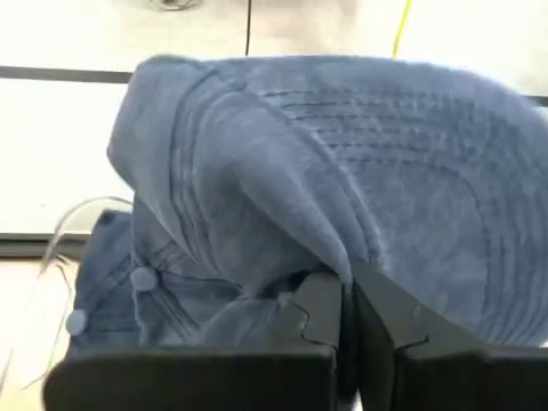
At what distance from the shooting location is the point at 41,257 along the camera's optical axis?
34.3cm

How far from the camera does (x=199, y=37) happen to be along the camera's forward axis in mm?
1764

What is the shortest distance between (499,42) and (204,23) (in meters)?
1.491

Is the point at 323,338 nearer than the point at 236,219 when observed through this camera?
Yes

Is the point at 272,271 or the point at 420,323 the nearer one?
the point at 420,323

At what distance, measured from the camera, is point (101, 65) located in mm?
1660

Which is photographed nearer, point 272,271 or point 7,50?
point 272,271

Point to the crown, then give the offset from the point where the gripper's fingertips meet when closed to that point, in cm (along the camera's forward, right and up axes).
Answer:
(277, 268), offset (-0.5, -1.8, 0.2)

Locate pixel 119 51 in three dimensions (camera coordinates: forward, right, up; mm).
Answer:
(1702, -686, 685)

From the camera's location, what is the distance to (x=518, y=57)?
175.9 cm

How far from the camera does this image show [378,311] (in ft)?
0.225

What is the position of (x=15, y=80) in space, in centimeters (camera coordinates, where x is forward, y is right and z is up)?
(159.0, -105.4, 51.1)

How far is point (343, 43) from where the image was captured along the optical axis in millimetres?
1762

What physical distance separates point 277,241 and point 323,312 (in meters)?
0.035

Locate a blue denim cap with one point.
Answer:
(394, 171)

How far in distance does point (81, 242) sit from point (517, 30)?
2.330 metres

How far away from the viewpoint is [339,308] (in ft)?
0.238

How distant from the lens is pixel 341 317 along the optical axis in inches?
2.91

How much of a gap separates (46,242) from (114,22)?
1.792 metres
